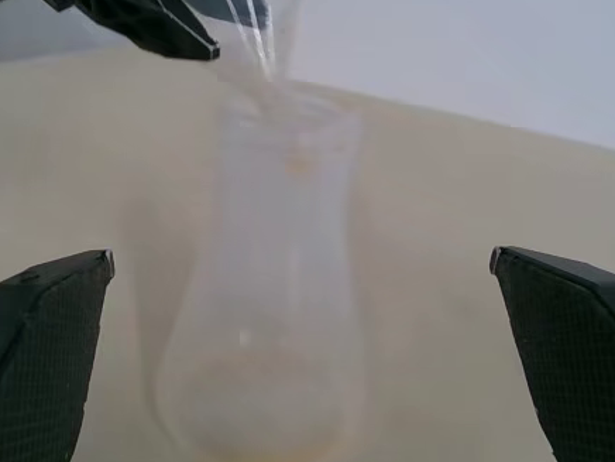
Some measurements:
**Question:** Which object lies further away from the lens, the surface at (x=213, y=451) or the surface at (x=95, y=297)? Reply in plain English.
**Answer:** The surface at (x=213, y=451), by depth.

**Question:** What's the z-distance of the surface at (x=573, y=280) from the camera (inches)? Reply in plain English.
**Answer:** Estimated at 3.1 in.

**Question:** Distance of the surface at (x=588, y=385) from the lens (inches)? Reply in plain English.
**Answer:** 2.9 in or so.

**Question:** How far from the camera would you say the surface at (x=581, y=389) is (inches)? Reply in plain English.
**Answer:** The camera is 2.9 in from the surface at (x=581, y=389).

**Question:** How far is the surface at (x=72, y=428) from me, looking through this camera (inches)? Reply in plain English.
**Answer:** It's roughly 3.1 in from the lens.

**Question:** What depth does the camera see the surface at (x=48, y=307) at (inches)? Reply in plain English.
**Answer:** It's roughly 2.8 in from the lens.

